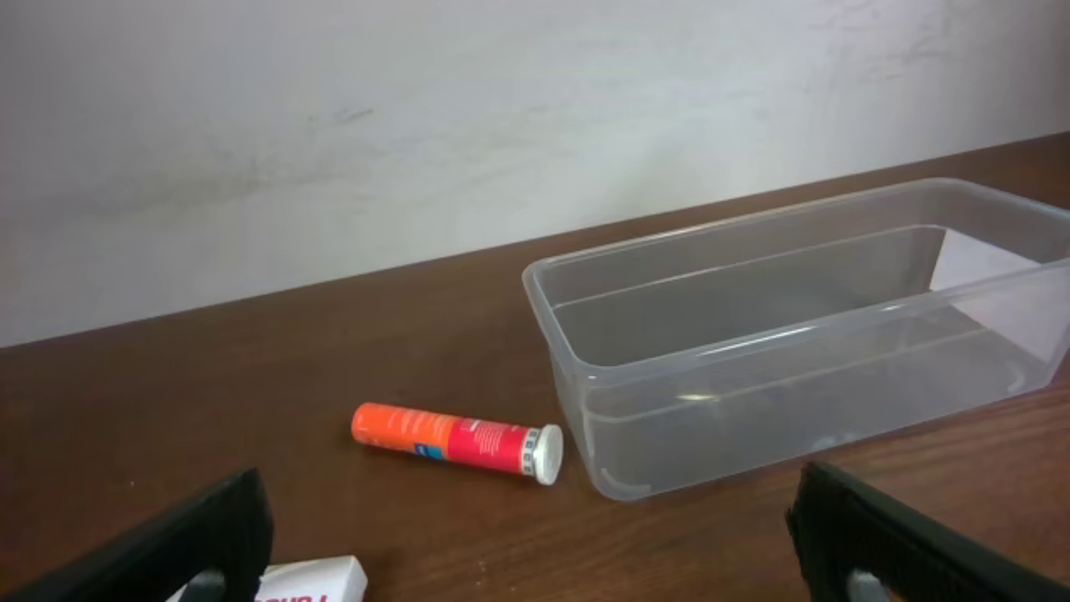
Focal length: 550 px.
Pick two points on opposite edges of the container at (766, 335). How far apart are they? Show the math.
Actual size ≈ 16.2 cm
Edges: (787, 207), (840, 444)
Size in the image = √((840 - 787)² + (444 - 207)²) = 243 px
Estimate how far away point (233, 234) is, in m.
0.584
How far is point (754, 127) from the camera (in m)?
0.648
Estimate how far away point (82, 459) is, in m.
0.401
